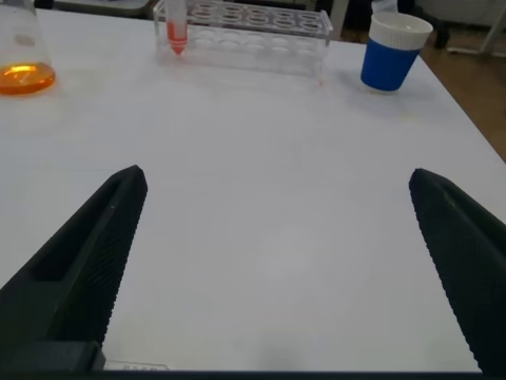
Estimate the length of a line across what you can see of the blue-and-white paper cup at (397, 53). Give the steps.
Physical size ≈ 6.3 cm
Endpoints: (367, 47), (415, 57)
Size in pixels = sqrt((415 - 367)^2 + (57 - 47)^2) = 49 px
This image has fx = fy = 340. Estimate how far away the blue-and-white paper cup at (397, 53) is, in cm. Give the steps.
Depth = focal length * physical size / size in pixels = 340 * 6.3 / 49 = 43.7 cm
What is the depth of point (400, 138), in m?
0.413
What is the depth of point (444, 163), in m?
0.386
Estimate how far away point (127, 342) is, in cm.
21.8
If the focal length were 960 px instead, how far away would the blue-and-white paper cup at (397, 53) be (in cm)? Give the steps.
Depth = focal length * physical size / size in pixels = 960 * 6.3 / 49 = 123.4 cm
